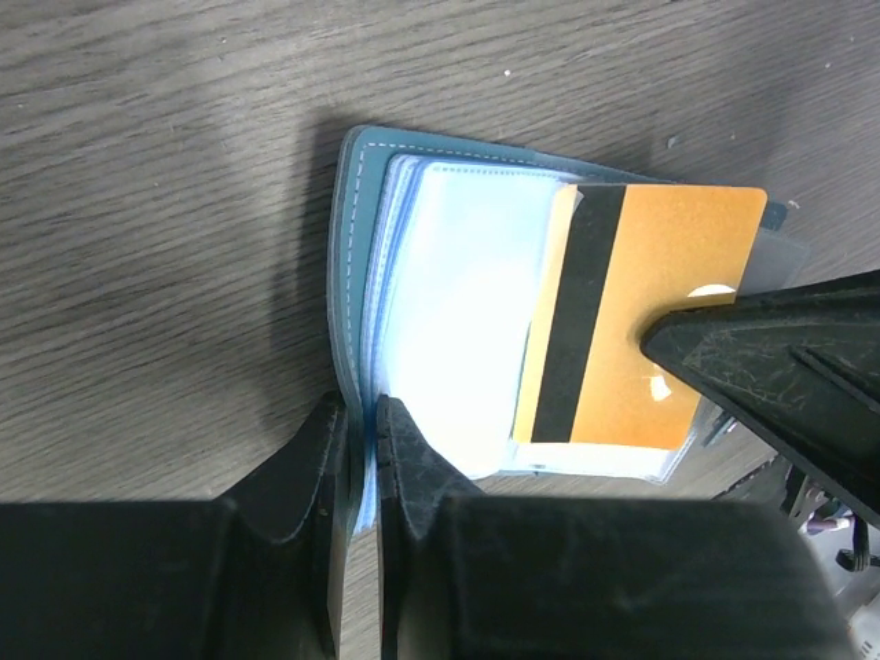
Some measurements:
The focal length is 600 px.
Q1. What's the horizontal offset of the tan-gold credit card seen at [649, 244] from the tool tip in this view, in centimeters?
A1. right by 7.9

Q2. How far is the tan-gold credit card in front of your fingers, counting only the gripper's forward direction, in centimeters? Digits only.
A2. 3.8

